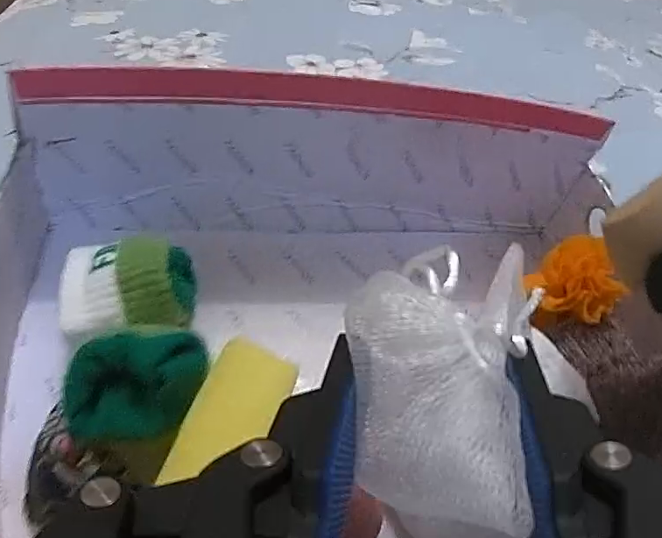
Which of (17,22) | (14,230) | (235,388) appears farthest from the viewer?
(17,22)

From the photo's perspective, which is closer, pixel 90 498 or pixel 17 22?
pixel 90 498

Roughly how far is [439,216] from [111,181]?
166 mm

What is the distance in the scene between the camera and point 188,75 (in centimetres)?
19.7

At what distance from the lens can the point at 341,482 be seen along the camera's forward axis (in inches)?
3.31

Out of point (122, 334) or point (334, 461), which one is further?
point (122, 334)

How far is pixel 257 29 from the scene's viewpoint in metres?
0.493

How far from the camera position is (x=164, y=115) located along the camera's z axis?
209 millimetres

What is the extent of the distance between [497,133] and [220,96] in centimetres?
12.4

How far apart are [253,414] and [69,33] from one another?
47.1cm

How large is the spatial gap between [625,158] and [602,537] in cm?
41.2

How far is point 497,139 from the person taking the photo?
0.763 ft

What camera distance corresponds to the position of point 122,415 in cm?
15.1

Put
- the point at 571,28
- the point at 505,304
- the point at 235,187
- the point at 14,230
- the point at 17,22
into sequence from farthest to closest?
the point at 571,28, the point at 17,22, the point at 235,187, the point at 14,230, the point at 505,304

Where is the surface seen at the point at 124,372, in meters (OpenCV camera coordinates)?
(-0.062, 0.032, 0.151)

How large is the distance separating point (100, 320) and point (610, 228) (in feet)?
0.568

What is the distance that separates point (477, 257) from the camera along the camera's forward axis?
0.276m

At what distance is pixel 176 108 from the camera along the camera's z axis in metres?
0.207

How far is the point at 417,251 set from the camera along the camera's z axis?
0.273 meters

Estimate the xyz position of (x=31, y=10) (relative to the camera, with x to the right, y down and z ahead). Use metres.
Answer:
(-0.369, -0.285, 0.511)

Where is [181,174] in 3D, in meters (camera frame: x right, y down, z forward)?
(-0.069, -0.041, 0.237)

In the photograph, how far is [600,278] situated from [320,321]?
4.75 inches

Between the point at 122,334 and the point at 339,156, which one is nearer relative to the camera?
the point at 122,334
